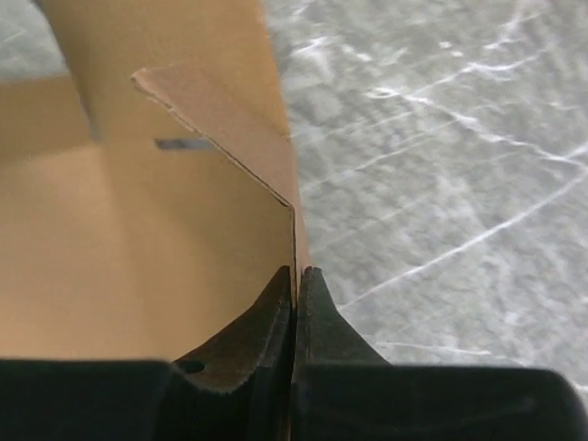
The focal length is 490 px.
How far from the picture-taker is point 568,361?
1.207 feet

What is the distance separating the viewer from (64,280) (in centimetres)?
22.3

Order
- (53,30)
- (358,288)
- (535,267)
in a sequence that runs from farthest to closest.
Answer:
(535,267)
(358,288)
(53,30)

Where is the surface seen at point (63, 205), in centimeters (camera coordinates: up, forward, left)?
(0.7, 21.9, 10.2)

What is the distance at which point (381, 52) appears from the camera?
0.884 ft

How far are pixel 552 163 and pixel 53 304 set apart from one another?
1.046 ft

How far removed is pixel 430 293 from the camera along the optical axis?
307 millimetres

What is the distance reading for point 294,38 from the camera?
0.25 meters

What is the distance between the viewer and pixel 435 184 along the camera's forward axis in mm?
296

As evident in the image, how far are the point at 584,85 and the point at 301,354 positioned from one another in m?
0.34

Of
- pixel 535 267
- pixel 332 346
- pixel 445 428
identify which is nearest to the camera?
pixel 445 428

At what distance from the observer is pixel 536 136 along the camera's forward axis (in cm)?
32.1

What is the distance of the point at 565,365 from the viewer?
367mm

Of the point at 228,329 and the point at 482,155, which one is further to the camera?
the point at 482,155

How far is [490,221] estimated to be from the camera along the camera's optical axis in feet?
1.04

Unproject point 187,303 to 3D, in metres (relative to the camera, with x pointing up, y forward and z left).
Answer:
(-0.042, 0.247, 0.053)

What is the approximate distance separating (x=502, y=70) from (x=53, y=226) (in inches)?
10.72

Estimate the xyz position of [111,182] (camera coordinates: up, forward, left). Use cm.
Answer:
(1.7, 22.5, 8.3)

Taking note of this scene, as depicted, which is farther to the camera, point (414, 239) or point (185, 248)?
point (414, 239)

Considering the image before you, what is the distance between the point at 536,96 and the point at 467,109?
59mm

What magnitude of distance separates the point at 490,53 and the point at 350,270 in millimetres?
162

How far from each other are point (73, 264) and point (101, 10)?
0.11m

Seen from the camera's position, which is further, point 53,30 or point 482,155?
point 482,155
